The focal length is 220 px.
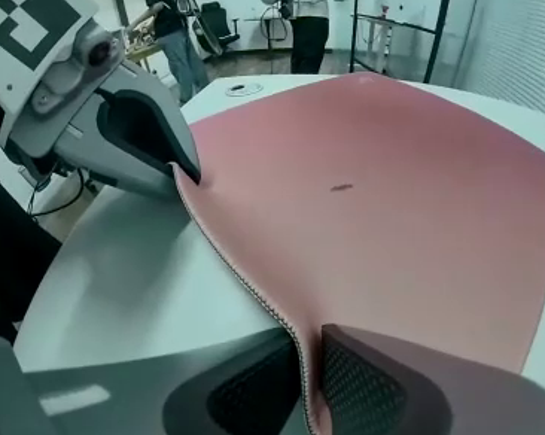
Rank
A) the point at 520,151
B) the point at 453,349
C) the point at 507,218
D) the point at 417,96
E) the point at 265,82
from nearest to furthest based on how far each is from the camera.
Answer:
the point at 453,349 < the point at 507,218 < the point at 520,151 < the point at 417,96 < the point at 265,82

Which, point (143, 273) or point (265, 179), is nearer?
point (143, 273)

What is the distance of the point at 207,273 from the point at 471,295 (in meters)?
0.173

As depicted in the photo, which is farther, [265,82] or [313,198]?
[265,82]

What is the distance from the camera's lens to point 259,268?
145 mm

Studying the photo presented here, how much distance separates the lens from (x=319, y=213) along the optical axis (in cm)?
15.6

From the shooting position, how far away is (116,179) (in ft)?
0.467

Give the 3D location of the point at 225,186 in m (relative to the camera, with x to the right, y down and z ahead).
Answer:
(-0.040, -0.025, 0.190)

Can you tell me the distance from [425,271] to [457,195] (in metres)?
0.077

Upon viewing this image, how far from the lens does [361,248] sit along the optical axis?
0.451 feet

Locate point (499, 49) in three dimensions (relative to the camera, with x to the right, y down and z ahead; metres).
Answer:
(1.087, -0.869, 0.601)

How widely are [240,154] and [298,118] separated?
0.285 ft

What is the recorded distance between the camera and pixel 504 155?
0.524ft

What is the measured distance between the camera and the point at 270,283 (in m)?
0.139

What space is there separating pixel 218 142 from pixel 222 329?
18.8cm

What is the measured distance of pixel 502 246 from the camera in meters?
0.111

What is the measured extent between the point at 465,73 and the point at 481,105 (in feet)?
3.984

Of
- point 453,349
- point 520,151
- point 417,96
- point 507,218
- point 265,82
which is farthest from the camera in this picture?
point 265,82

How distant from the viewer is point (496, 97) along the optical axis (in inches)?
27.48

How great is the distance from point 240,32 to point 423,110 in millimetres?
5615

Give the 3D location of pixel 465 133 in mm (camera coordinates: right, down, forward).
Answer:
(220, -101, 192)

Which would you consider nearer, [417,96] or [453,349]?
[453,349]

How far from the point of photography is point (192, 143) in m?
0.179
